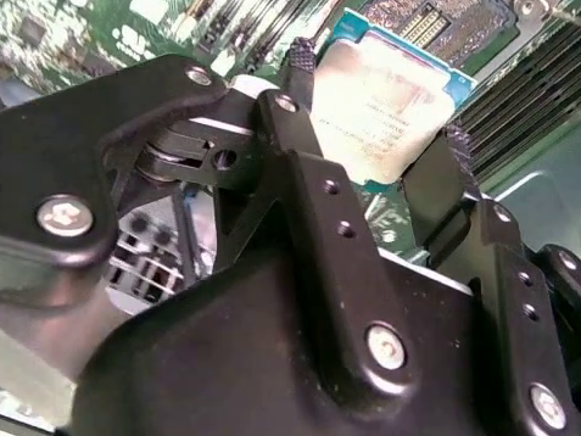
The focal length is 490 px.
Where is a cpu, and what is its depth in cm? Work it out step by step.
Location: (389, 111)
Opposite edges: (314, 73), (430, 139)
Apparent size = sqrt((430 - 314)**2 + (139 - 73)**2) = 133 px
Physical size ~ 4.2 cm
Depth = focal length * physical size / apparent size = 490 * 4.2 / 133 = 15.5 cm
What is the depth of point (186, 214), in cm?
23.3
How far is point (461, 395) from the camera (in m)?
0.070
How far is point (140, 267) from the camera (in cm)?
28.6
